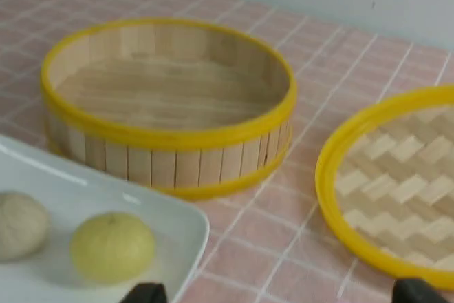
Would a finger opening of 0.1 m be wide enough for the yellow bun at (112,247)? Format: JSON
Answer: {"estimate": true}
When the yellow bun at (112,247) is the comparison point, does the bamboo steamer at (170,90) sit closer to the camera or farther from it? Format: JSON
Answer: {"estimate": "farther"}
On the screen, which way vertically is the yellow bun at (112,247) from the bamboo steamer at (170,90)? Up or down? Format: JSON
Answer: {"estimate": "down"}
